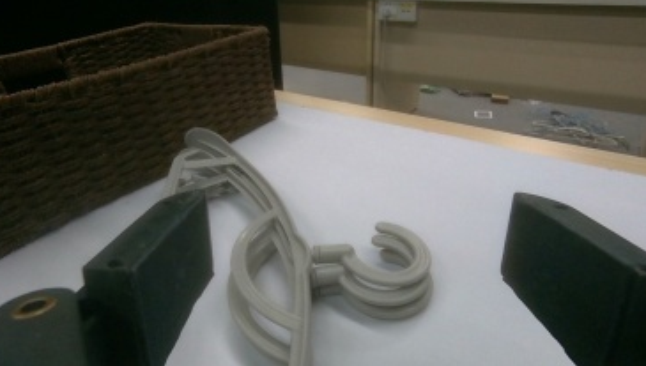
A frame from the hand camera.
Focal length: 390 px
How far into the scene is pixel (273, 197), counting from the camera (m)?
Estimated at 0.330 m.
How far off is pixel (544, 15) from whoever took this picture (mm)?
Its depth is about 1345 mm.
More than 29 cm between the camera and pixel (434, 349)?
no
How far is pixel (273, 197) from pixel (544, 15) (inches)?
56.6 in
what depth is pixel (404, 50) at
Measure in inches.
Pixel (404, 50) sits about 66.5 in away.
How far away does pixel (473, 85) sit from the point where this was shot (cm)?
Approximately 159.8 cm.
